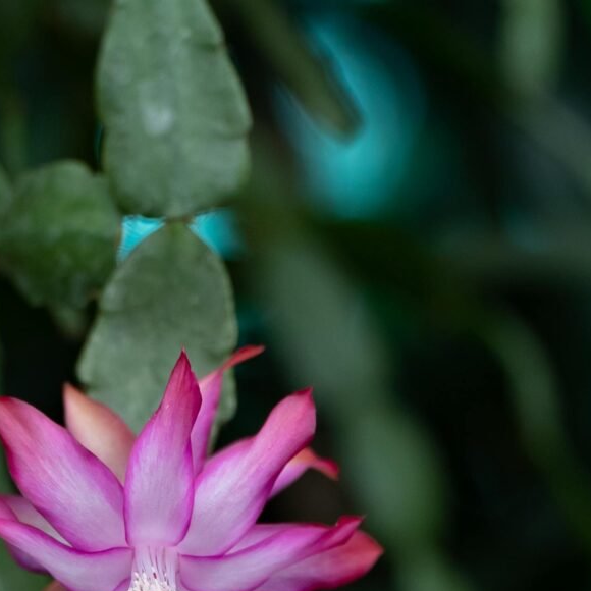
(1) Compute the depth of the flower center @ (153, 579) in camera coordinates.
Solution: approximately 28.5 cm
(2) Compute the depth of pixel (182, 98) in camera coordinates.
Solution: approximately 31.1 cm
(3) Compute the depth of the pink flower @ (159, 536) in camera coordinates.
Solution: approximately 28.6 cm
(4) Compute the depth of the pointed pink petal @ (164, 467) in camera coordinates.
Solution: approximately 27.8 cm
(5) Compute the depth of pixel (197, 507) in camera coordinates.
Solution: approximately 28.7 cm
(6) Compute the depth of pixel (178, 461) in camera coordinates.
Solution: approximately 27.7 cm
